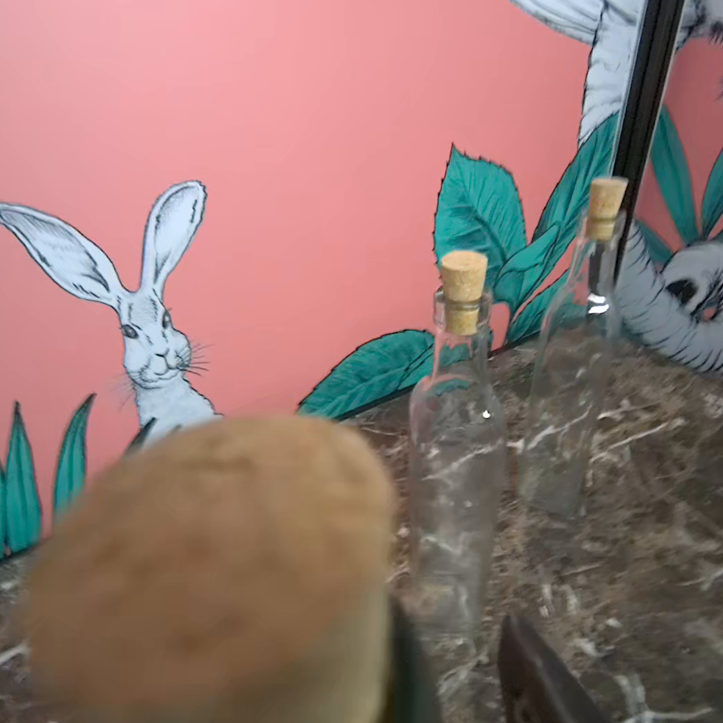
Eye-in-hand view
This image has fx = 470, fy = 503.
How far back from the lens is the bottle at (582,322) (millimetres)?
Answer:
approximately 349 millimetres
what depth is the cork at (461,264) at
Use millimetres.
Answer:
approximately 230 millimetres
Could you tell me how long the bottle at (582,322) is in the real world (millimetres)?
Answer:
approximately 270 millimetres
